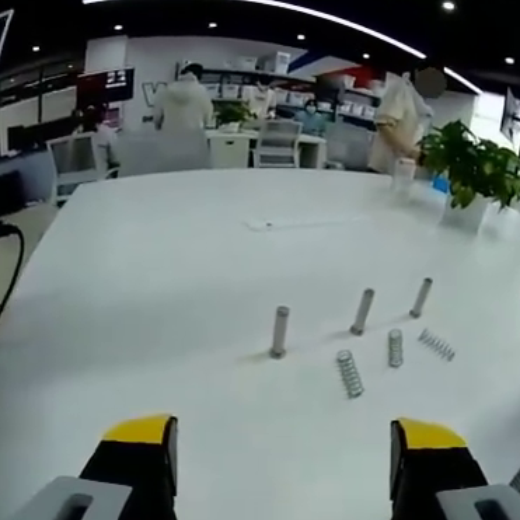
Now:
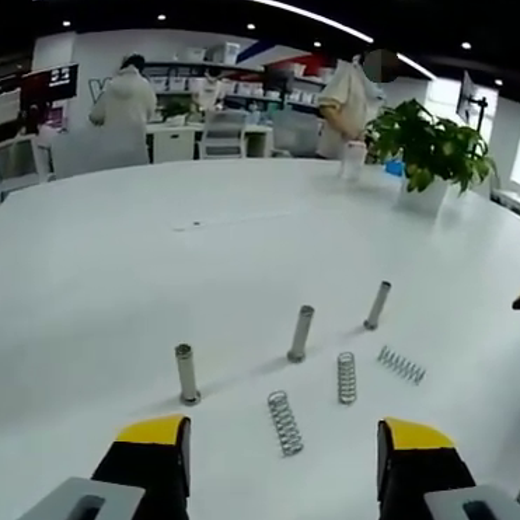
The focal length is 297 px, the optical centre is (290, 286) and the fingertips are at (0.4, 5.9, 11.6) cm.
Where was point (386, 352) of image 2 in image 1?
[425, 334]
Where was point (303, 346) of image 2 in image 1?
[363, 322]
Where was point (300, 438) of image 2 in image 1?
[360, 387]
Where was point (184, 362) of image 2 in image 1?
[277, 323]
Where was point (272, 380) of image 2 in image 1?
[338, 346]
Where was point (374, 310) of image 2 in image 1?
[418, 302]
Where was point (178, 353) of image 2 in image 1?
[273, 316]
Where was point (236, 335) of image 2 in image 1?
[308, 312]
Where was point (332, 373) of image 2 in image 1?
[385, 345]
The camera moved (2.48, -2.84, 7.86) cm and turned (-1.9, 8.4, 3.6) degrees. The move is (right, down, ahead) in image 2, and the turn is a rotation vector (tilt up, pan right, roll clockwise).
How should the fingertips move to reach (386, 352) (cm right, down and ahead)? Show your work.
In image 1: (425, 334)
Lens distortion: noticeable, but triangulation still works here
Corrected for the turn = (425, 334) rotated by (1.9, -8.4, -3.6) degrees = (377, 315)
Shift in y = 315 - 352 = -37 px
Pixels from centre = 315 - 286 = 29 px
Depth = (focal length * move down - pixels from centre * move ahead) / shift = (297 * (-2.84) - 29 * 7.86) / (-37) = (-843.48 - 227.94) / (-37) = -1071.42 / (-37) = 29.0 cm
Right of the camera: about 9.8 cm
Down from the camera: about 6.8 cm
Offset = (right, down, depth) - fingertips = (9.8, 6.8, 29.0) - (0.4, 5.9, 11.6) = (9.4, 0.9, 17.4) cm
Would closing now pinch that exact spot? no
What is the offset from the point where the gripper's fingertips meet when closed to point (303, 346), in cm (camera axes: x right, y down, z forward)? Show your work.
In image 1: (363, 322)
Lens distortion: small
Corrected for the turn = (363, 322) rotated by (1.9, -8.4, -3.6) degrees = (320, 308)
Shift in y = 308 - 346 = -38 px
Pixels from centre = 308 - 286 = 22 px
Depth = (focal length * move down - pixels from centre * move ahead) / shift = (297 * (-2.84) - 22 * 7.86) / (-38) = (-843.48 - 172.92) / (-38) = -1016.4 / (-38) = 26.7 cm
Right of the camera: about 1.1 cm
Down from the camera: about 5.6 cm
Offset = (right, down, depth) - fingertips = (1.1, 5.6, 26.7) - (0.4, 5.9, 11.6) = (0.7, -0.3, 15.1) cm
Would closing now pinch that exact spot? no
